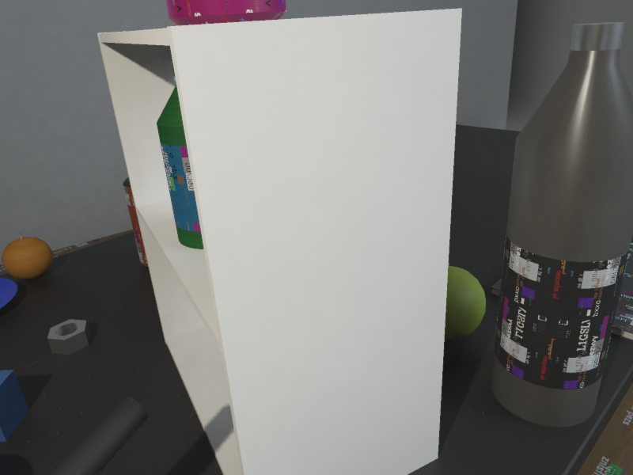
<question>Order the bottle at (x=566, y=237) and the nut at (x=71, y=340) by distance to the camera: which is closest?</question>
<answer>bottle</answer>
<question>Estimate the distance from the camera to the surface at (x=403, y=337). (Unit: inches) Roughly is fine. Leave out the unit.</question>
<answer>13</answer>
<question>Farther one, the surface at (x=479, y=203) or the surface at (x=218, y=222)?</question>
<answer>surface at (x=479, y=203)</answer>
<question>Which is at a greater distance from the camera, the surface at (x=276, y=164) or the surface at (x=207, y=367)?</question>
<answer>surface at (x=207, y=367)</answer>
